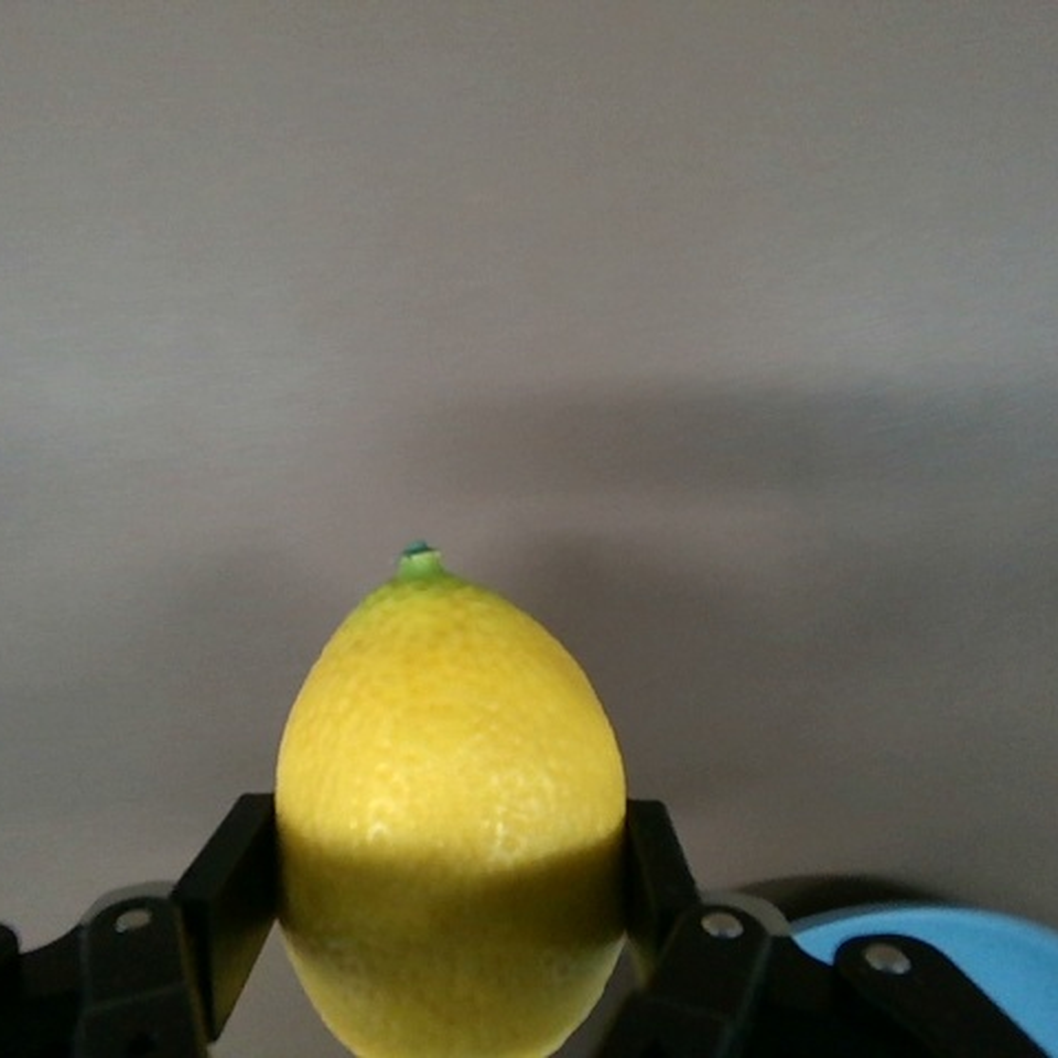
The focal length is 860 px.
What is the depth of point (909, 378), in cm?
25.1
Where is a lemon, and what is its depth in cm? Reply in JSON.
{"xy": [450, 814], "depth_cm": 12.0}
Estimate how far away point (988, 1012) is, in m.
0.096
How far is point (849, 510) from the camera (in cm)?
25.5
